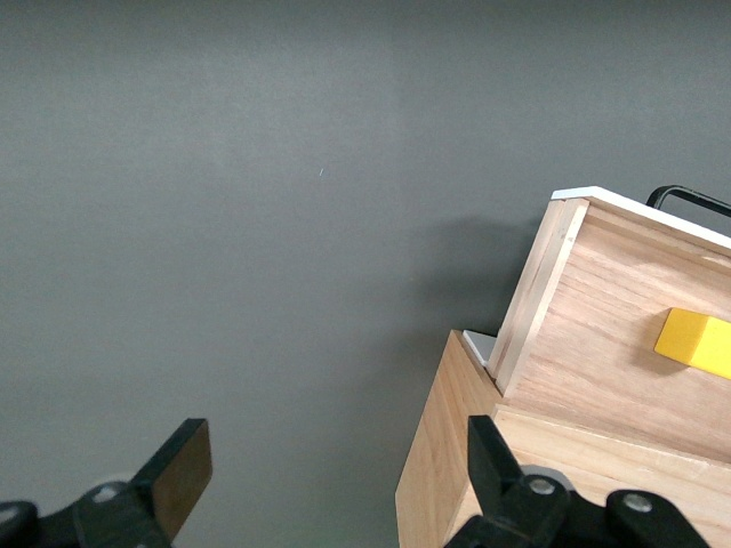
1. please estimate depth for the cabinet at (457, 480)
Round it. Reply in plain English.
It's roughly 16 in from the lens.
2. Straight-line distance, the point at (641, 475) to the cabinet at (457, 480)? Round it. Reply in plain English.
Looks like 6 in.
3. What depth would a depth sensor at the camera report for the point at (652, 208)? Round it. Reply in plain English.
The camera is 14 in from the point at (652, 208).
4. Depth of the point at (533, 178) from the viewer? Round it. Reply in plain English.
Roughly 21 in from the viewpoint.
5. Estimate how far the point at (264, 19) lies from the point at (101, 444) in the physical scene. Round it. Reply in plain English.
About 23 in.
